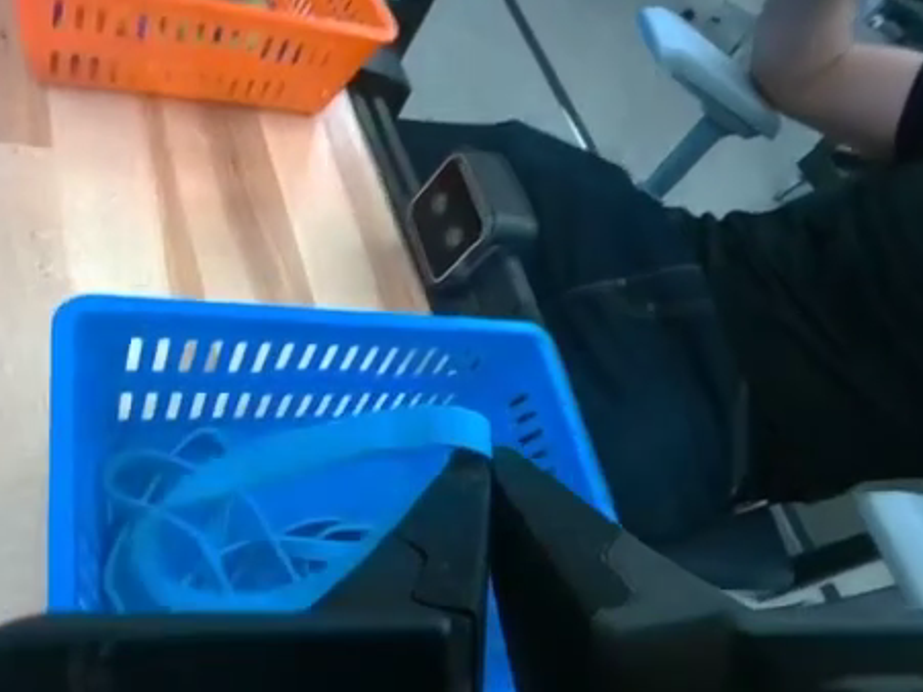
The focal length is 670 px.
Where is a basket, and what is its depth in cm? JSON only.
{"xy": [150, 37], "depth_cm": 25.3}
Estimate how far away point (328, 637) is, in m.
0.035
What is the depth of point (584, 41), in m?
2.581
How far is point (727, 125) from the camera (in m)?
0.812
